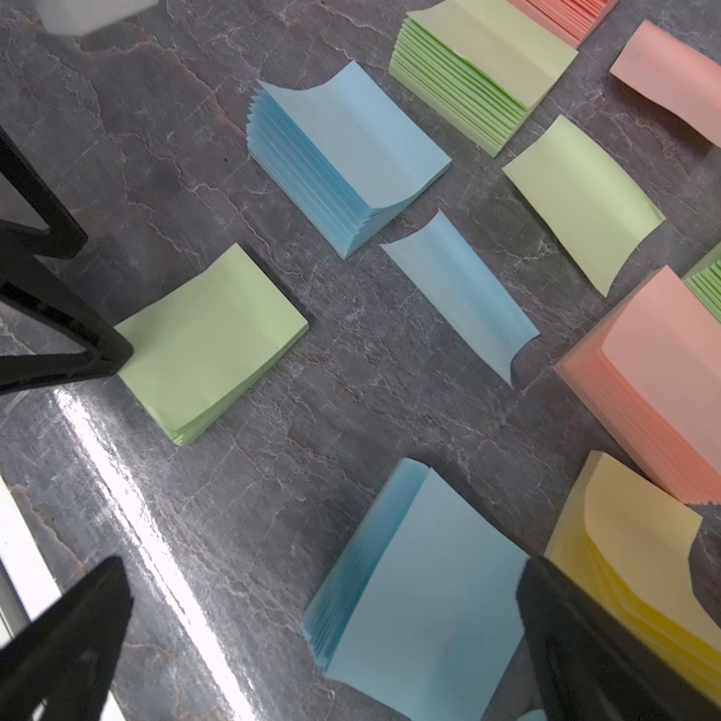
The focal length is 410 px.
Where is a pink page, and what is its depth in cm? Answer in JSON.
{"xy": [658, 66], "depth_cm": 24.7}
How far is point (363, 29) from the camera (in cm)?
24.8
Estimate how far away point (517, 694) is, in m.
0.175
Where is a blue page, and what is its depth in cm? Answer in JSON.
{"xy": [434, 256], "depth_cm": 21.6}
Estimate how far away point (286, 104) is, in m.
0.193
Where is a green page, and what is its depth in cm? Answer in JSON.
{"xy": [595, 206], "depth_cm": 22.6}
